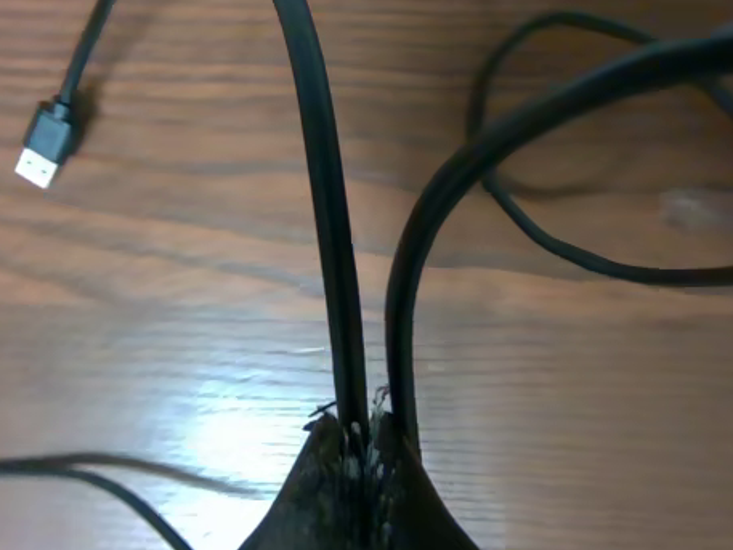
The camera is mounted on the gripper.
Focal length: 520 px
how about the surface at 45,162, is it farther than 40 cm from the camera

Nope.

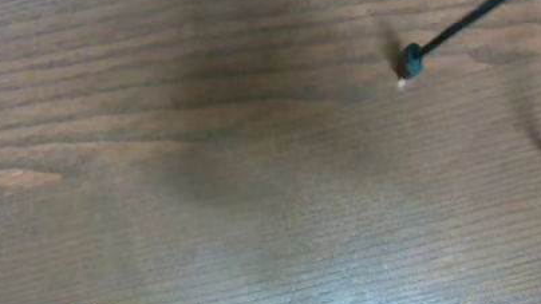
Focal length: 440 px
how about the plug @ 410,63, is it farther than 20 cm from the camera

Yep.

